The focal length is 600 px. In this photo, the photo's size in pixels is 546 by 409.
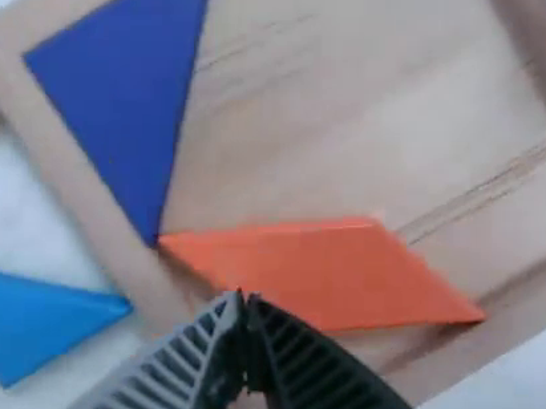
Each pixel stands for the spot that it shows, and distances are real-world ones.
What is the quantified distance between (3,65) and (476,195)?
0.11 m

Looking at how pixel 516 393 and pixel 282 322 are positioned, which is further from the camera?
pixel 516 393

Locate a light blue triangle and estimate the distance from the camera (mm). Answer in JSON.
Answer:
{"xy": [13, 312], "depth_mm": 133}

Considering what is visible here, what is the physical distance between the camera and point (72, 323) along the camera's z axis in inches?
5.23

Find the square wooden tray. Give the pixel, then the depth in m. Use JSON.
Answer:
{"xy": [518, 8], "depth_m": 0.133}

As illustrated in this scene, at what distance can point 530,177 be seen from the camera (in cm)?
13.8

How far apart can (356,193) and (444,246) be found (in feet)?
0.08

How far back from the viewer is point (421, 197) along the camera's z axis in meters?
0.14

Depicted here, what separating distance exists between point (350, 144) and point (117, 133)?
2.03 inches

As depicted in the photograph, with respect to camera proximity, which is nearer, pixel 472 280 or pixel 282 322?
pixel 282 322

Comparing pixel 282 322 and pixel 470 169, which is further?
pixel 470 169

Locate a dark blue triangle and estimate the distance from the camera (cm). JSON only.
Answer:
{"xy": [126, 81], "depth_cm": 12.9}

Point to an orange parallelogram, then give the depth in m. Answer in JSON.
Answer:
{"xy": [319, 272], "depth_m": 0.134}

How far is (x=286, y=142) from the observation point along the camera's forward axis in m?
0.14

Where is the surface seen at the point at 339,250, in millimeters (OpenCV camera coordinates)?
(15, 10, 134)

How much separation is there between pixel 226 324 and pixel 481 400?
0.244 feet

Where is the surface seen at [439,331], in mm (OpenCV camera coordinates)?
(39, 30, 140)

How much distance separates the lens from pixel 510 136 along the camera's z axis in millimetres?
137

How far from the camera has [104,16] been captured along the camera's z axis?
0.13 metres

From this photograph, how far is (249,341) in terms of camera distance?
11.1 cm

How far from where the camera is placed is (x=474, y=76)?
0.445 ft
